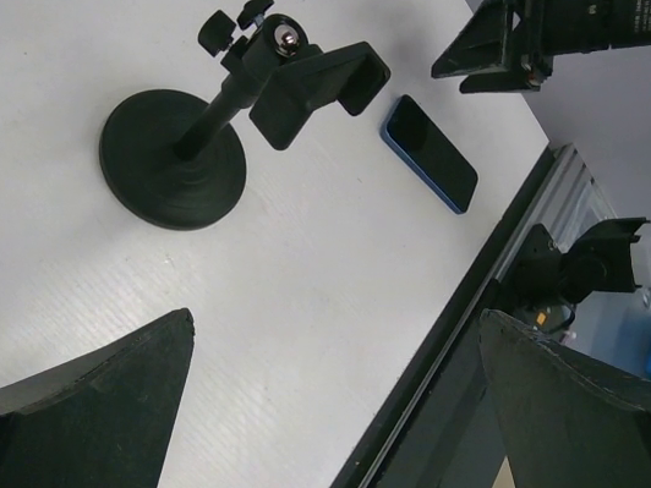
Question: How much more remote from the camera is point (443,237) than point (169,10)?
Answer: Around 14 cm

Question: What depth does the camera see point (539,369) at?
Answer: Around 10 cm

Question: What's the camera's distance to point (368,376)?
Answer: Around 45 cm

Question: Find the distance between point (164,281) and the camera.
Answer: Around 36 cm

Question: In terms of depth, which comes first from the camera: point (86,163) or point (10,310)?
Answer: Point (10,310)

